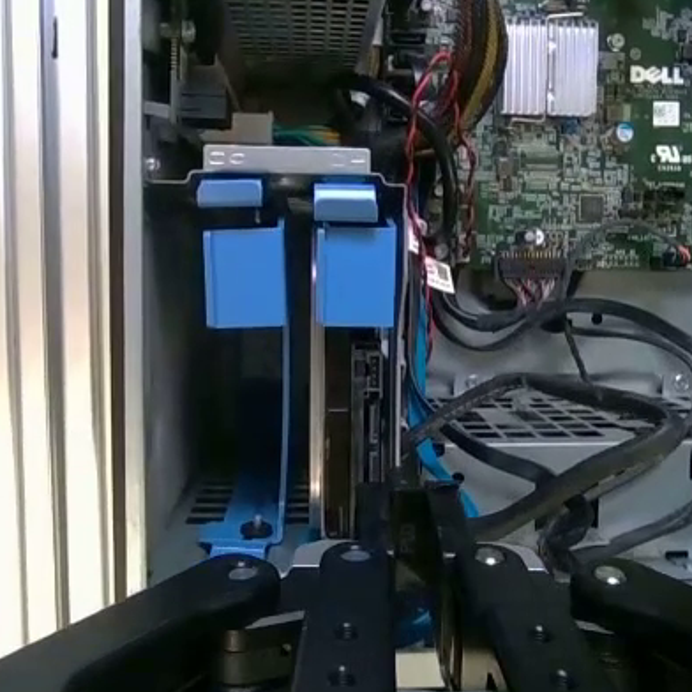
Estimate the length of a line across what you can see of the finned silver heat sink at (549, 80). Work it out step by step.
Physical size ≈ 4.3 cm
Edge pixels: (549, 20), (549, 115)
Size in the image = 115 - 20 = 95 px
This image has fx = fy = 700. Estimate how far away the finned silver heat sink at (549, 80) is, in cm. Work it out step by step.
Distance from the camera = focal length * physical size / size in the image = 700 * 4.3 / 95 = 31.7 cm
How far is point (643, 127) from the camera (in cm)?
32.8
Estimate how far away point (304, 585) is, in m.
0.107
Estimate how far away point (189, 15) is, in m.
0.203
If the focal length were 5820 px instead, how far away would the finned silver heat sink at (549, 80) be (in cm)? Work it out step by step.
Distance from the camera = focal length * physical size / size in the image = 5820 * 4.3 / 95 = 263.4 cm
